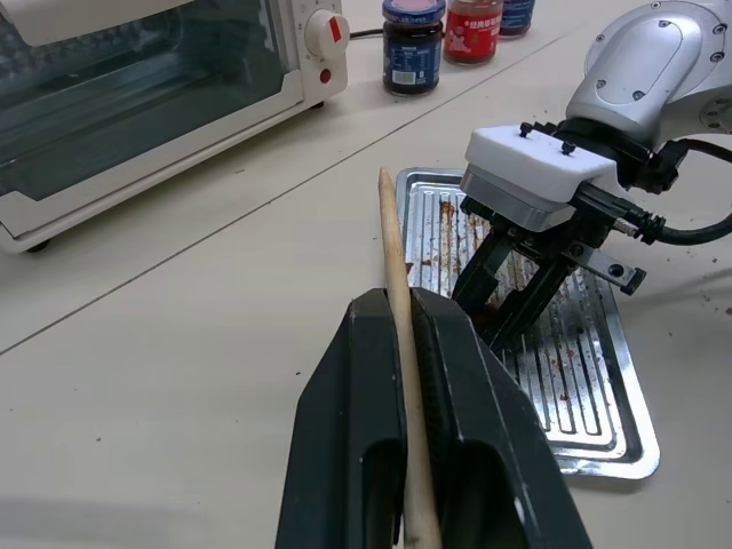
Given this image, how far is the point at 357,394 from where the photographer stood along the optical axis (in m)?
0.064

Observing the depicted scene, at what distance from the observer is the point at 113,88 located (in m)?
0.300

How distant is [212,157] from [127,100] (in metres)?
0.093

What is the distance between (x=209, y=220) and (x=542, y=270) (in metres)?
0.238

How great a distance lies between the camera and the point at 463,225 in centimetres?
31.5

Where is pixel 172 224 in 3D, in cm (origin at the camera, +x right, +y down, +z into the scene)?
(-14.6, -3.9, 33.9)

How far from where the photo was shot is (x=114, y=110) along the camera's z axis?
0.305 meters

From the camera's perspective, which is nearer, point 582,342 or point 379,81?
point 582,342

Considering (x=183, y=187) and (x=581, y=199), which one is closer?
(x=581, y=199)

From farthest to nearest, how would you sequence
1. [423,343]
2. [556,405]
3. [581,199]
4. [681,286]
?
[681,286] > [556,405] > [581,199] > [423,343]

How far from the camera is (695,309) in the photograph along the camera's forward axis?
0.867 ft

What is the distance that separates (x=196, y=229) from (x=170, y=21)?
14.4 centimetres

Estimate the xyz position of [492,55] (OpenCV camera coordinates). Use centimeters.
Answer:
(14.7, -25.5, 51.2)

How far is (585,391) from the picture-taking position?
0.746ft

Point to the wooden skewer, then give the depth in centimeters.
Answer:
(407,343), 8.1 centimeters

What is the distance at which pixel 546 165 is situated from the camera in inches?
6.71

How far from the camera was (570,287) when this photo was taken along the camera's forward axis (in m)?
0.277

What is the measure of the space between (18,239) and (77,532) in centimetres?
20.1
